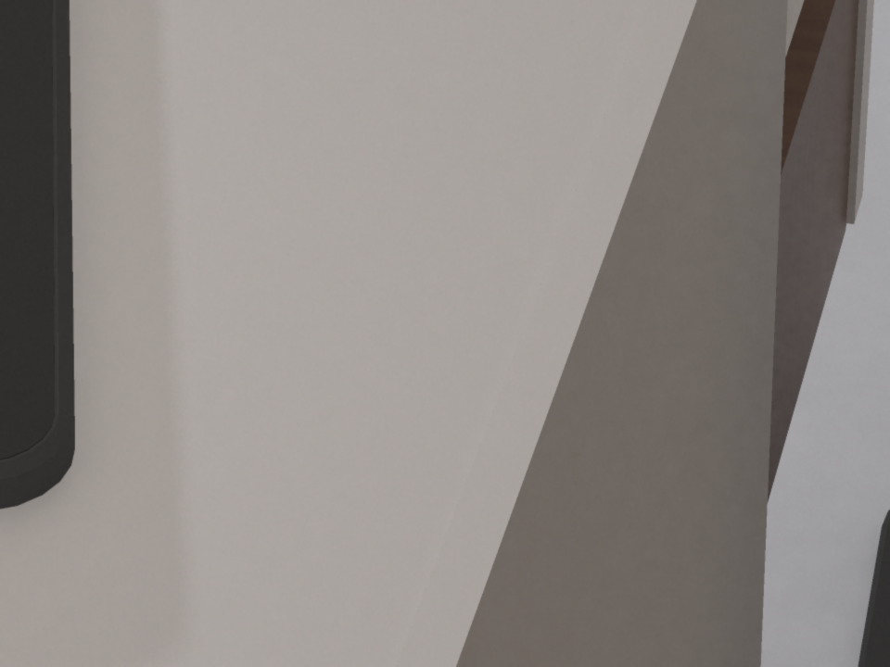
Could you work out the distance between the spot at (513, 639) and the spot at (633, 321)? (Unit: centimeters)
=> 7.3
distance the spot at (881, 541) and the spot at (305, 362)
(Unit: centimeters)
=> 71.6
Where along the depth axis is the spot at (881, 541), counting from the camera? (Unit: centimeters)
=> 117.8
